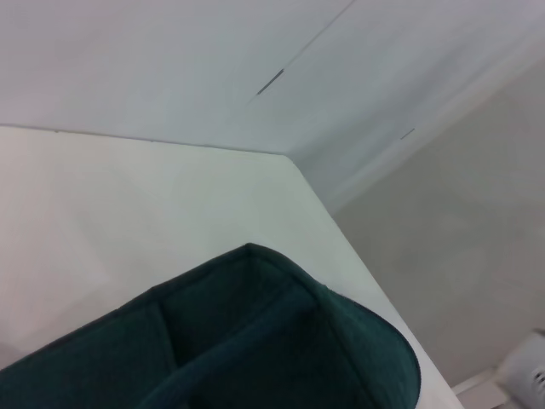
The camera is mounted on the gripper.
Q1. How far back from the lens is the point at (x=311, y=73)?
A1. 651mm

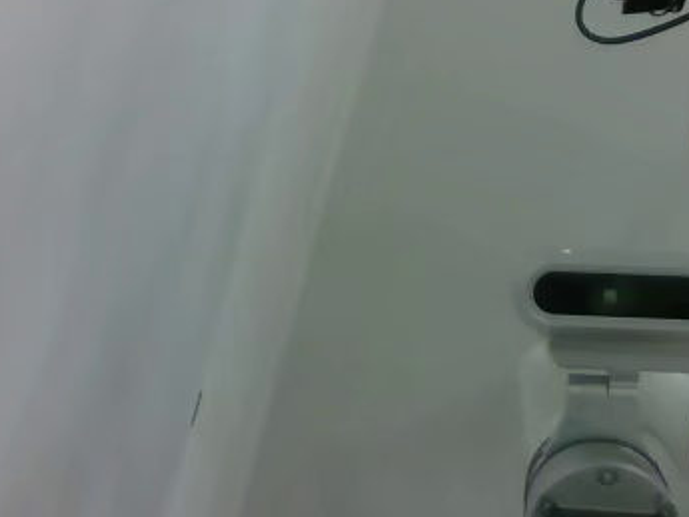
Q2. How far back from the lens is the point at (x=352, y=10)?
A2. 1438mm

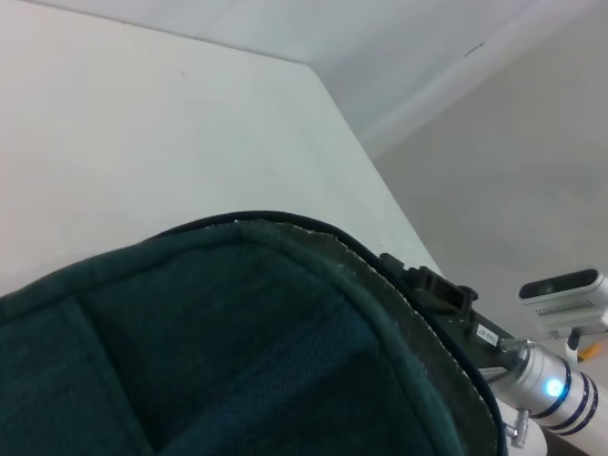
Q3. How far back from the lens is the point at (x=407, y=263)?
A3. 817mm

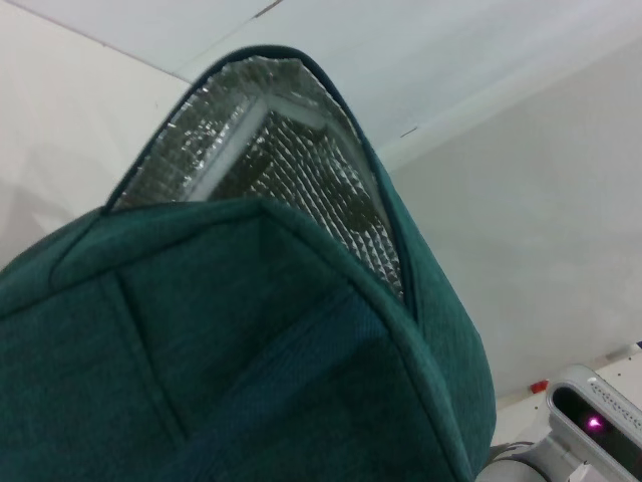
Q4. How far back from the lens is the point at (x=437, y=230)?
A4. 1528mm

